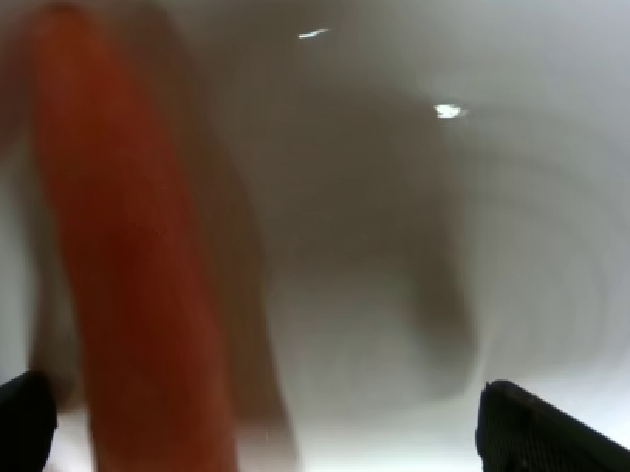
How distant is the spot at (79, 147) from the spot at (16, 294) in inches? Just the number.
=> 1.3
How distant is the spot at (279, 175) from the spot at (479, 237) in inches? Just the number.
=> 1.5
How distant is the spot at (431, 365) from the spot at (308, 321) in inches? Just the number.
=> 1.2
